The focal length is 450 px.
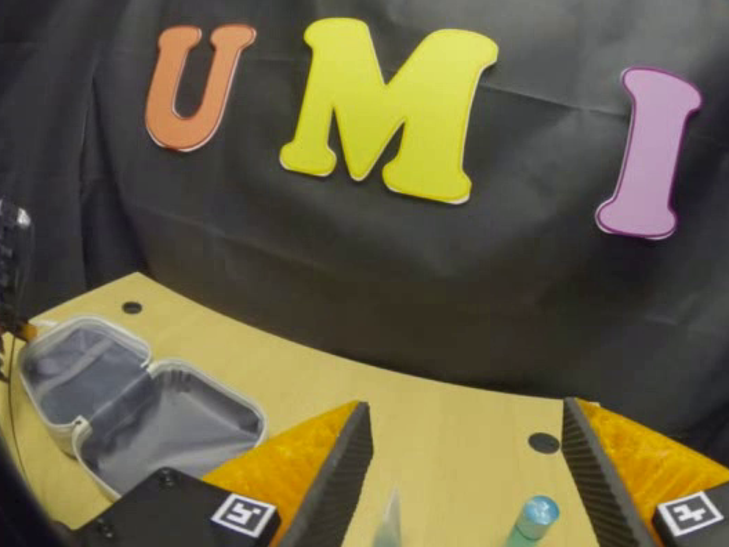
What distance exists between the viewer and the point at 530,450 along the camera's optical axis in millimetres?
610

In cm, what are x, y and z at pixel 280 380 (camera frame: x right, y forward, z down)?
(-15.9, 76.4, 22.2)

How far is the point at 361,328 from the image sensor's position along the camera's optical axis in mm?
839

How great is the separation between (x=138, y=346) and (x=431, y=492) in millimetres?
574

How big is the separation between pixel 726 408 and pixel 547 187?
753 millimetres

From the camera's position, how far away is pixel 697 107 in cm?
52.2

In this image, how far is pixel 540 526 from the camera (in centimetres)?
31.4

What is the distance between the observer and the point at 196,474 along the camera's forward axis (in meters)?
0.477

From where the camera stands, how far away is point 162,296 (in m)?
1.009

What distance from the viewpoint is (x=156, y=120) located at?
915 mm

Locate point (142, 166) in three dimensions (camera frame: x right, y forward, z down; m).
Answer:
(-0.580, 0.968, -0.271)

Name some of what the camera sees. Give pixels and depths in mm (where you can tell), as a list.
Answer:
- suitcase (135, 405): 571 mm
- wooden table (441, 439): 641 mm
- blue cap (543, 511): 322 mm
- small pale conical tube (387, 526)

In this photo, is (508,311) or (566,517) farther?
(508,311)

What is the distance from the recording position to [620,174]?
593 millimetres

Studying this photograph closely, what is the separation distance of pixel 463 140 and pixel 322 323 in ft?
1.578

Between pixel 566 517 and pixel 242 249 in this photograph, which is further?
pixel 242 249

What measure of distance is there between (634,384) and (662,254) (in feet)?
1.029

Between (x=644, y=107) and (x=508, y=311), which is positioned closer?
(x=644, y=107)
